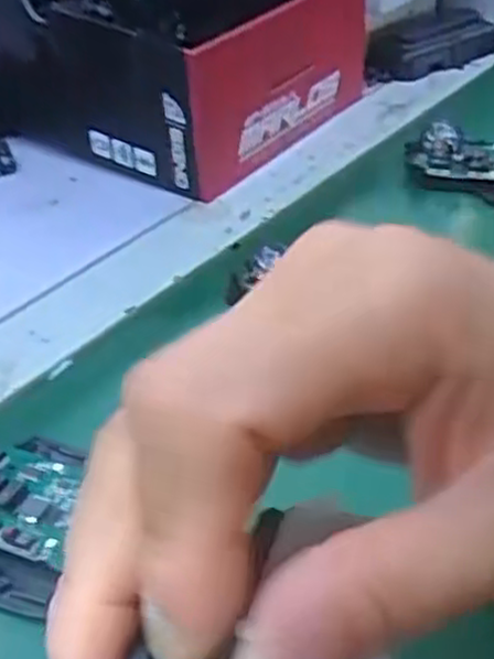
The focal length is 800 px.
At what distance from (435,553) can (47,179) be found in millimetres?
499

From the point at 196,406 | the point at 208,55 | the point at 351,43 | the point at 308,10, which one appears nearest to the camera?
the point at 196,406

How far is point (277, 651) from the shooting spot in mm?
110

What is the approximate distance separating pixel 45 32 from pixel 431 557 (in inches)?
19.33

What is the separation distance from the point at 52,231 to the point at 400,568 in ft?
1.44

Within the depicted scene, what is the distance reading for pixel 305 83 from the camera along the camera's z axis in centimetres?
56.5

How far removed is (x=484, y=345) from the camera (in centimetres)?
11.9

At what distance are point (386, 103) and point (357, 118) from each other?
0.110 feet

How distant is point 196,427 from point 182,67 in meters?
0.41

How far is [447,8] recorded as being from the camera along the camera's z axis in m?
0.72

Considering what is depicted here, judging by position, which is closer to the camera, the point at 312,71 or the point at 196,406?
the point at 196,406

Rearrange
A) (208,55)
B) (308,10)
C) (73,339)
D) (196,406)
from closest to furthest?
1. (196,406)
2. (73,339)
3. (208,55)
4. (308,10)

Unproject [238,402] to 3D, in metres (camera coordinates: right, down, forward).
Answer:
(-0.001, 0.009, 0.102)

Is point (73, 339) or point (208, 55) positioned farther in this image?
point (208, 55)

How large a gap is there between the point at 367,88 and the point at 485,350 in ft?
1.83

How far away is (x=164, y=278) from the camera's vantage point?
1.520 ft

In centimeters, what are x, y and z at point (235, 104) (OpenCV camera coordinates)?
(-0.4, -13.2, 51.8)

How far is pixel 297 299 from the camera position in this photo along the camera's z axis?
11.1 cm

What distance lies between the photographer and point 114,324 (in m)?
0.43

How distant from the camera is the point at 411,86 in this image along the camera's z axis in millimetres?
642

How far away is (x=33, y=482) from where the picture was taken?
336mm

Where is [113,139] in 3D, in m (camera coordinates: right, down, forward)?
(-0.081, -0.115, 0.549)

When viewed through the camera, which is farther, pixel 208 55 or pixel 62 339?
pixel 208 55
